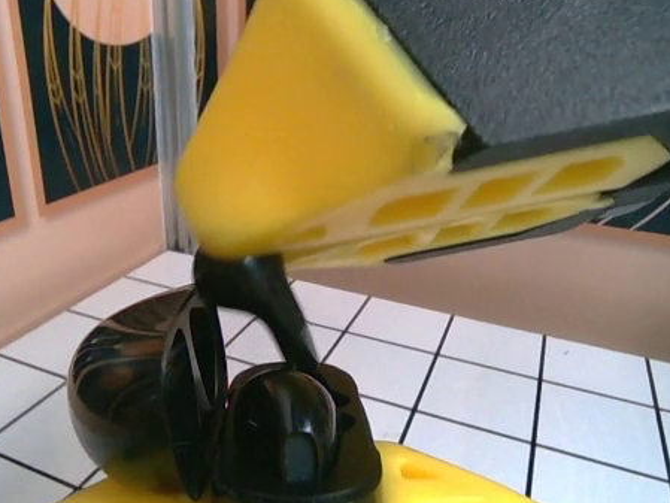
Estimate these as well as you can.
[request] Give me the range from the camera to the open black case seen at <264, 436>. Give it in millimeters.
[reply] approximately 66 mm
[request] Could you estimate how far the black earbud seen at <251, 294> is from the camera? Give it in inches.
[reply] approximately 3.3 in
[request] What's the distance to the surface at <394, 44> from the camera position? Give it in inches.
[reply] approximately 2.7 in
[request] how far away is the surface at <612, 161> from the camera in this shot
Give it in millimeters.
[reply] approximately 80 mm
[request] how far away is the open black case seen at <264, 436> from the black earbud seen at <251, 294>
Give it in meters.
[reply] approximately 0.024 m
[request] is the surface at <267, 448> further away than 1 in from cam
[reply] yes
